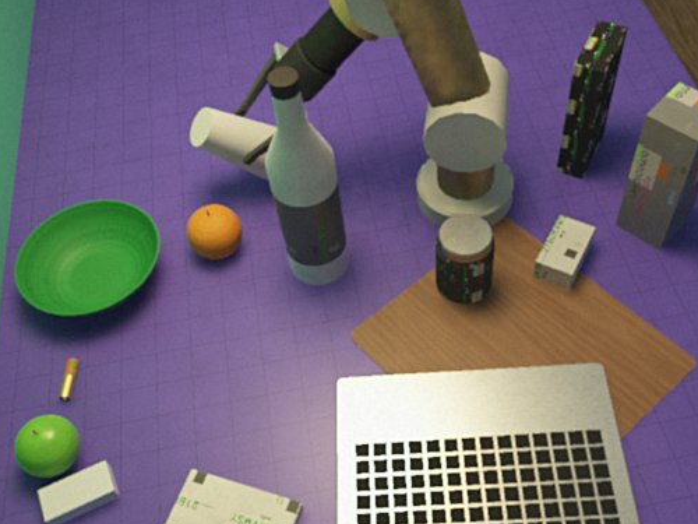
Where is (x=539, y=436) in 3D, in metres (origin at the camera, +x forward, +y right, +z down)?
(0.842, 0.203, 0.186)

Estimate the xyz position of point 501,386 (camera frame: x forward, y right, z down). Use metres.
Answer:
(0.882, 0.171, 0.139)

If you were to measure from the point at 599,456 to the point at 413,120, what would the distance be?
0.56 m

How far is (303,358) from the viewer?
3.097 feet

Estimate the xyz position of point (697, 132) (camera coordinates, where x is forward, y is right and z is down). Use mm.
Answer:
(845, 373, -139)

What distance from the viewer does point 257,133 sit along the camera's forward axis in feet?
3.38

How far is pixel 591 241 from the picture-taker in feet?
3.23

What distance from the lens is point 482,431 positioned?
85.3 cm

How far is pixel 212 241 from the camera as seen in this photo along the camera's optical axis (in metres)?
1.00

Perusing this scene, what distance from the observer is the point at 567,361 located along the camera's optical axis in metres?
0.91

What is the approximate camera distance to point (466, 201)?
1.02m

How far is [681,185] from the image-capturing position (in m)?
0.89

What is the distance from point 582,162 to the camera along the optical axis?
104.7cm
